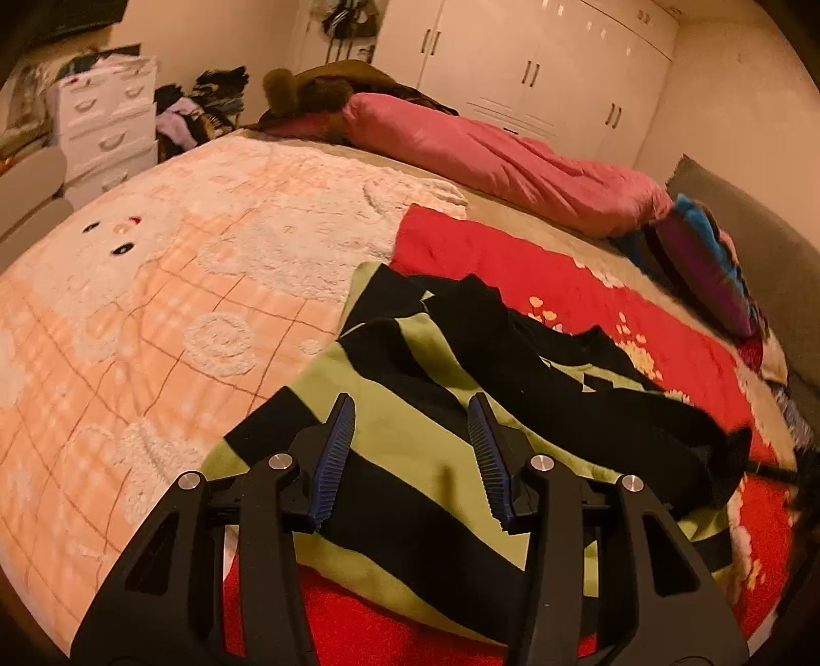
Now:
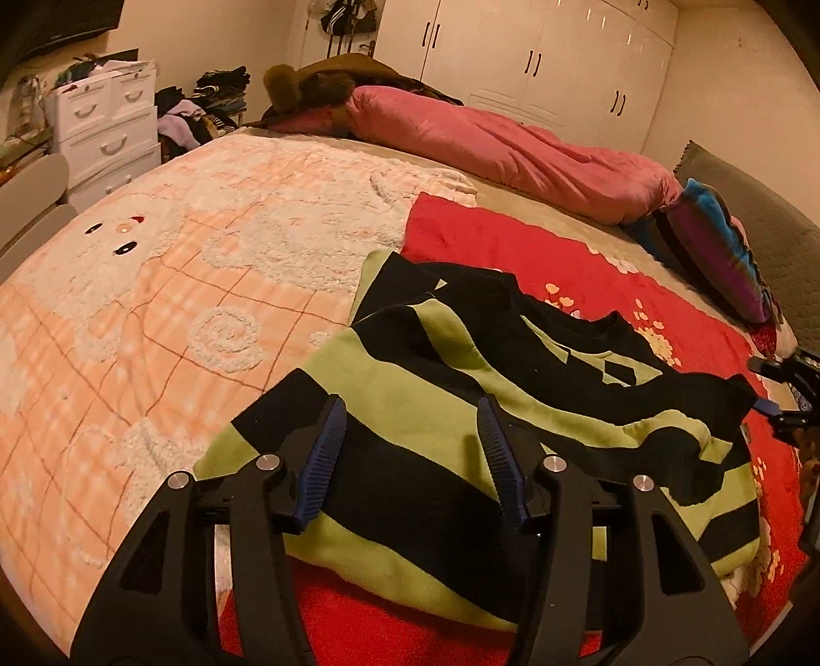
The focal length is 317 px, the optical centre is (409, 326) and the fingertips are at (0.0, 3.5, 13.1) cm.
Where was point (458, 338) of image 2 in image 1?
[440, 355]
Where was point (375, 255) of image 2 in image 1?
[365, 267]
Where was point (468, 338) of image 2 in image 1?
[451, 355]
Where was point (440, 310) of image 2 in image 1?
[424, 325]
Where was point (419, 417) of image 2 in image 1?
[399, 437]
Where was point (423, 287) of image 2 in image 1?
[411, 297]
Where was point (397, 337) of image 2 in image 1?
[382, 352]
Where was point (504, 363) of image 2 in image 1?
[490, 380]
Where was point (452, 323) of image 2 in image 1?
[435, 340]
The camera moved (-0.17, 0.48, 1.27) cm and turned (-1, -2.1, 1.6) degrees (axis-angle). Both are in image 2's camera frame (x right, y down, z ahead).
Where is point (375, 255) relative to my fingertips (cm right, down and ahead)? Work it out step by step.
In image 1: (365, 267)
Lens distortion: small
With the camera's turn undone = (365, 267) rotated by (1, 2.1, -1.6) degrees = (375, 263)
Disparity in y = 263 - 255 = 8 px, too small to triangulate
Depth ≈ 24.8 cm
Right of the camera ≈ -2.8 cm
Down from the camera ≈ -5.7 cm
From the fingertips = (right, down, depth) - fingertips = (-2.8, -5.7, 24.8) - (0.0, 3.5, 13.1) = (-2.8, -9.2, 11.7) cm
Between the fingers? no
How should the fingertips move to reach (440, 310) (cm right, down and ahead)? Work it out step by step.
In image 1: (424, 325)
Lens distortion: small
With the camera's turn undone = (424, 325) rotated by (1, 2.1, -1.6) degrees = (436, 319)
Disparity in y = 319 - 310 = 9 px, too small to triangulate
Depth ≈ 18.8 cm
Right of the camera = (x - centre x) · depth / focal length = (440 - 409) · 18.8 / 317 = 1.8 cm
Down from the camera = (y - centre y) · depth / focal length = (310 - 326) · 18.8 / 317 = -0.9 cm
From the fingertips = (right, down, depth) - fingertips = (1.8, -0.9, 18.8) - (0.0, 3.5, 13.1) = (1.8, -4.4, 5.7) cm
Between the fingers? no
